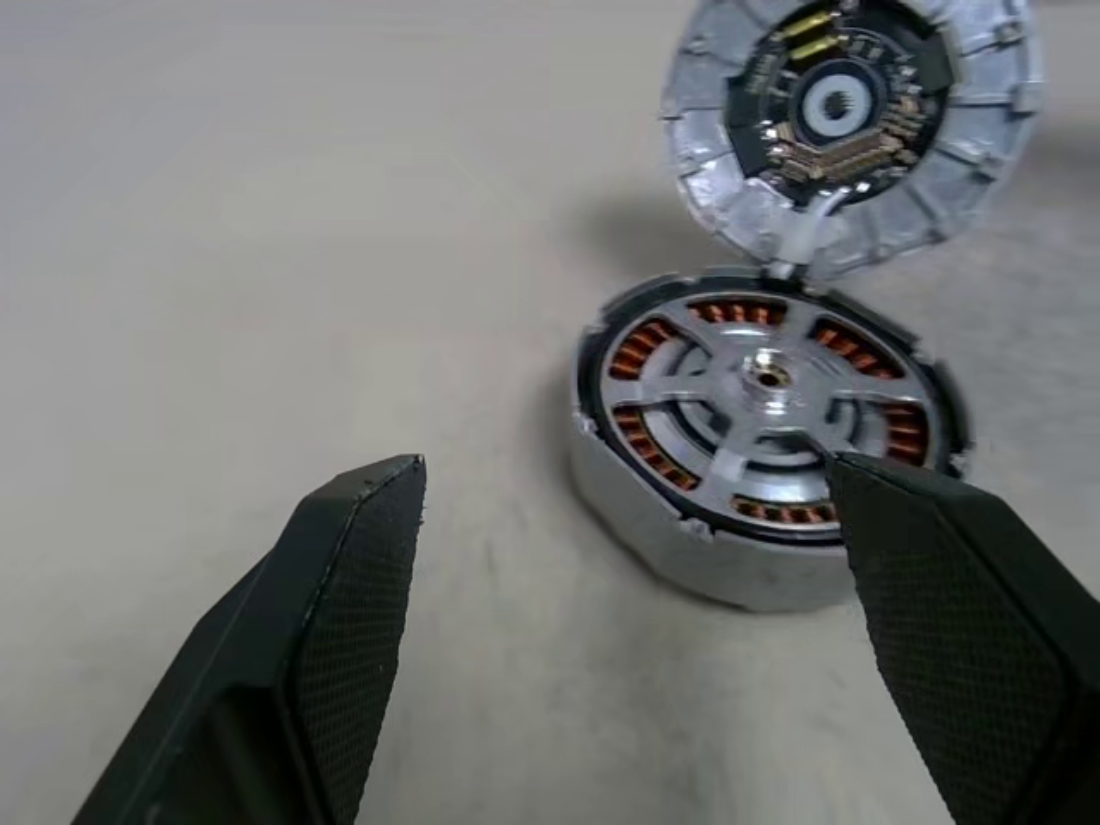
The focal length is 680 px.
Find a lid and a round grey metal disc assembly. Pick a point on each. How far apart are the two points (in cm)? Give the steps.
Lid: at (846, 129), depth ≈ 18.5 cm
Round grey metal disc assembly: at (719, 382), depth ≈ 17.3 cm
Offset across the image ≈ 8.0 cm
Depth offset = 18.5 - 17.3 = 1.2 cm
Total distance = √(offset across the image² + depth offset²) = √(8.0² + 1.2²) = 8.1 cm
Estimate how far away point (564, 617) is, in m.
0.16
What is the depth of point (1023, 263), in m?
0.26
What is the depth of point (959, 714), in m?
0.07
